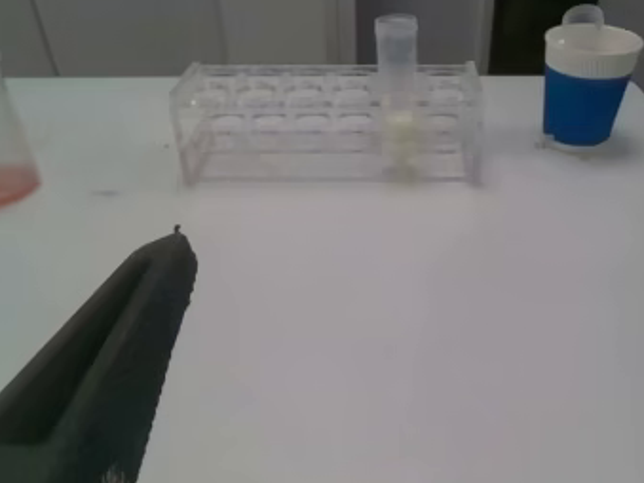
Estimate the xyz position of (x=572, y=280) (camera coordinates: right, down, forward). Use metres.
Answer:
(0.162, 0.025, 0.385)

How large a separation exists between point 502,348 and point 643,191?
223 mm

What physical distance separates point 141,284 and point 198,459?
8.59 inches

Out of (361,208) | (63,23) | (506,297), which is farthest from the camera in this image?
(63,23)

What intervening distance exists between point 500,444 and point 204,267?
0.228m

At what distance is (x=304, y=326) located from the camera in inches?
14.45

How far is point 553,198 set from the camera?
0.467 meters

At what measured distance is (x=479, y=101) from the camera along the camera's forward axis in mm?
479

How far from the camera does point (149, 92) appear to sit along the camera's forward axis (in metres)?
0.692

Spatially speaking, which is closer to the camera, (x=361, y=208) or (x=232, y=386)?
(x=232, y=386)

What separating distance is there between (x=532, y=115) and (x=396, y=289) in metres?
0.302

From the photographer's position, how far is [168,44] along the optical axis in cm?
144.6

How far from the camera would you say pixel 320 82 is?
536mm

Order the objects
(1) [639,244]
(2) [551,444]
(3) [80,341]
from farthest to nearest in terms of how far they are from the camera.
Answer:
(1) [639,244], (2) [551,444], (3) [80,341]

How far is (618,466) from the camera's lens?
0.892 ft

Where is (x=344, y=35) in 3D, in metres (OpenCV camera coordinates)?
(0.044, -0.371, 1.148)

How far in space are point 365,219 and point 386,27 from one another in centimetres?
14.1

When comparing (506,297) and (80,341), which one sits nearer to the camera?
(80,341)

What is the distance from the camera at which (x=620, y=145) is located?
0.533 meters

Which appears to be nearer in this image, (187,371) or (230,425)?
(230,425)

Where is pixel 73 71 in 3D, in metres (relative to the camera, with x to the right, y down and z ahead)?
(-0.567, -0.388, 1.504)

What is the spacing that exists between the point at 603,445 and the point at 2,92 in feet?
1.541

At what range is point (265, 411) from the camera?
12.50 inches
